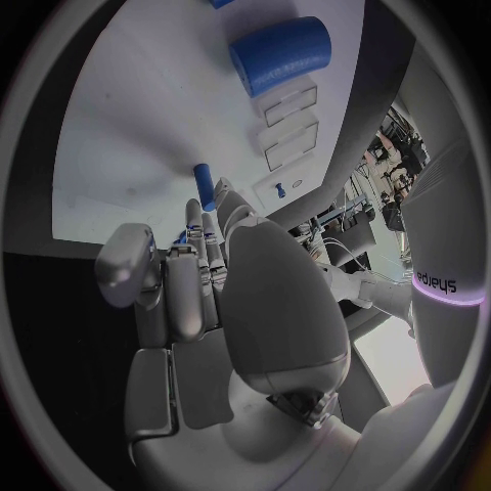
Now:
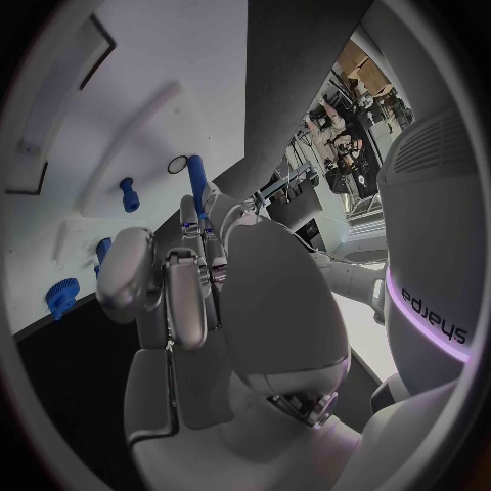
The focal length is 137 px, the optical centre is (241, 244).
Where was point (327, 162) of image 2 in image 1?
[384, 195]
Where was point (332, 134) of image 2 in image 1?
[389, 167]
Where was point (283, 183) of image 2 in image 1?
[339, 212]
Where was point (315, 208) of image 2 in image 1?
[369, 241]
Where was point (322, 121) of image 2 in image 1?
[379, 152]
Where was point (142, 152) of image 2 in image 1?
[290, 173]
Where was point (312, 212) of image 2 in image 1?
[365, 245]
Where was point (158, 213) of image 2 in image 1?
[269, 207]
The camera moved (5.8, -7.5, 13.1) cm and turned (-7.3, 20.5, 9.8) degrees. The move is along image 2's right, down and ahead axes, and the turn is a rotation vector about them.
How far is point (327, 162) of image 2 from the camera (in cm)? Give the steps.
Same point in image 1: (384, 195)
Lens distortion: too large to triangulate
Depth by eye: about 212.7 cm
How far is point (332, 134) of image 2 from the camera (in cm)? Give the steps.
Same point in image 1: (389, 167)
Lens distortion: too large to triangulate
Depth by eye: about 172.6 cm
